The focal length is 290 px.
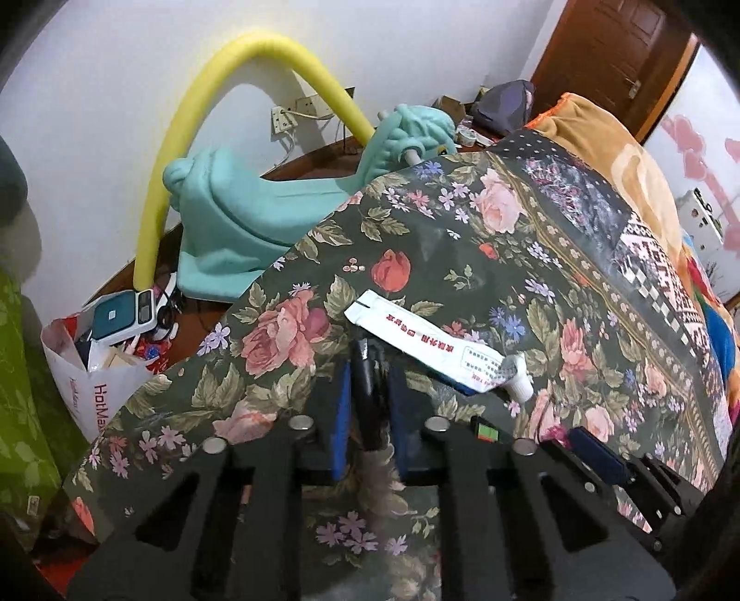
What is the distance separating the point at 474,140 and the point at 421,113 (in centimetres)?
98.8

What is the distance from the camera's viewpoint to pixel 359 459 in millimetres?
112

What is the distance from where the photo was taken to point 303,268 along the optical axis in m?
0.181

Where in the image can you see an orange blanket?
[615, 153]

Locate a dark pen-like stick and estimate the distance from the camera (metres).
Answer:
[368,393], 0.107 metres

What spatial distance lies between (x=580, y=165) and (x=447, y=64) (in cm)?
116.8

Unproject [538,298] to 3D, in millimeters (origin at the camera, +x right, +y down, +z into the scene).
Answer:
(120, 0, 178)

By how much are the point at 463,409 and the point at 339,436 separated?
73 millimetres

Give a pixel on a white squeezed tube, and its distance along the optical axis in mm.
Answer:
[435, 345], 133 mm

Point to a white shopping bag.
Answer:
[93, 384]

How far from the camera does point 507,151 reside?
275mm

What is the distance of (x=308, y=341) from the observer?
13.9 cm

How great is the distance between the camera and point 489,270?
0.179 metres

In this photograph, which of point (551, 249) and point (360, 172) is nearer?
point (551, 249)

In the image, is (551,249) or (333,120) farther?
(333,120)

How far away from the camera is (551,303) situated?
7.09 inches

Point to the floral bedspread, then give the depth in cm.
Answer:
(463, 241), 19.0 cm

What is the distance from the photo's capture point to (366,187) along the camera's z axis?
0.190 m

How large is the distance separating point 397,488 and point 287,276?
14.1cm

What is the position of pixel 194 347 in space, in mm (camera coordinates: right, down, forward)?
(-415, 116, 572)

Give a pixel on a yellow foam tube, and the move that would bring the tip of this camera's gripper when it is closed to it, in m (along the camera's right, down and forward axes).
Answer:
(176, 132), offset (-0.403, -0.379, 0.282)

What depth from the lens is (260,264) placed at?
57.6 centimetres

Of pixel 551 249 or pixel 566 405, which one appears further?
pixel 551 249
